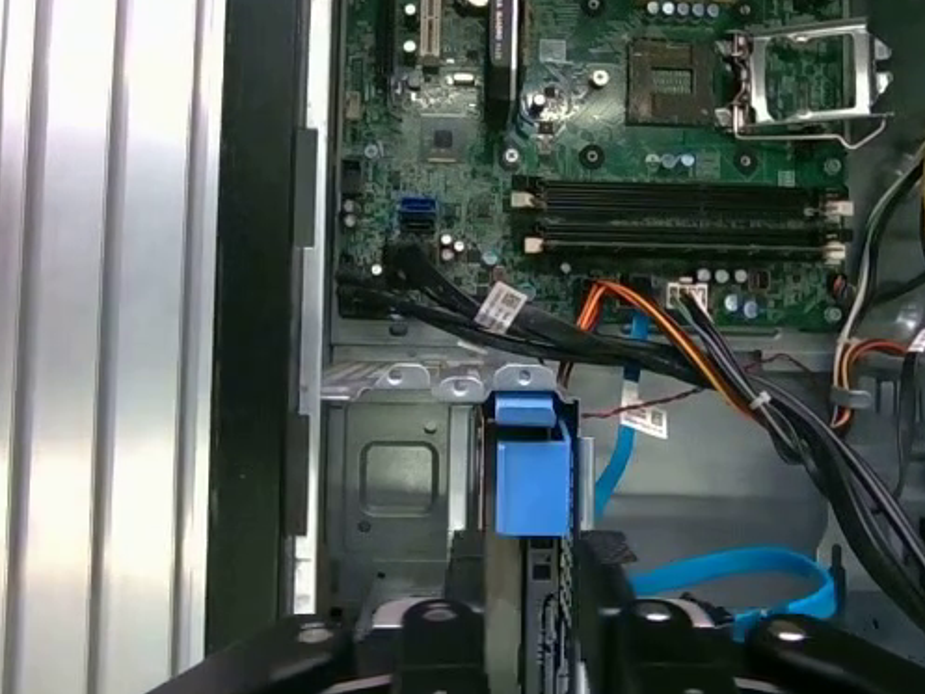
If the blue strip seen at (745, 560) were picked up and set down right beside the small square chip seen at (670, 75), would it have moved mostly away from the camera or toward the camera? away from the camera
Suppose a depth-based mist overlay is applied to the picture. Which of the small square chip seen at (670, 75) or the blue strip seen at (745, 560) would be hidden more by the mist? the small square chip
